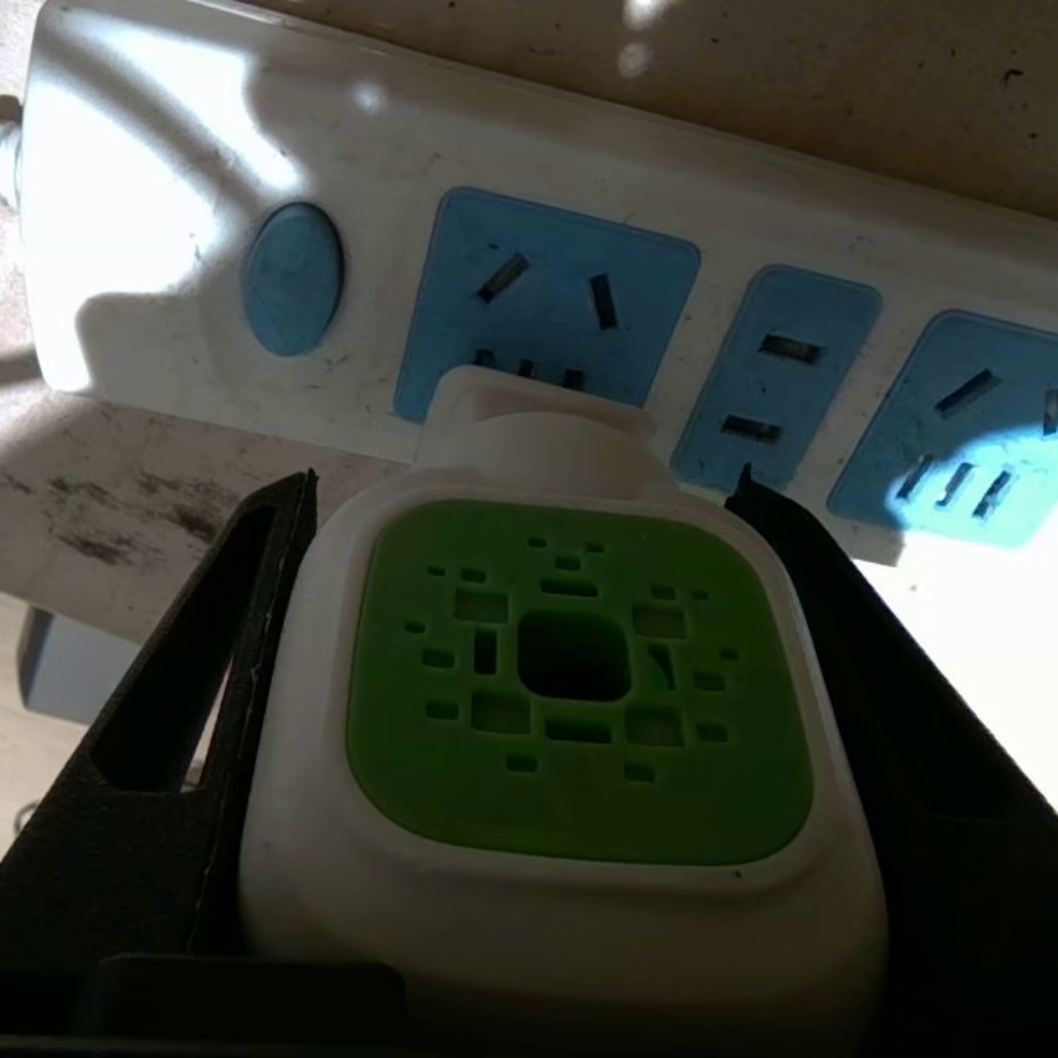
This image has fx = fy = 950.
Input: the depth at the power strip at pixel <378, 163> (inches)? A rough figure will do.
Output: 5 in, roughly.
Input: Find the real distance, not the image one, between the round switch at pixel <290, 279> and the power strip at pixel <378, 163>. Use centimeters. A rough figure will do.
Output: About 2 cm apart.
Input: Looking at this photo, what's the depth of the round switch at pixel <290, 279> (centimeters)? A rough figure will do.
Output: Approximately 13 cm.
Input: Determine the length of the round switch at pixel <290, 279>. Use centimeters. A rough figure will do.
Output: I'd guess 2 cm.
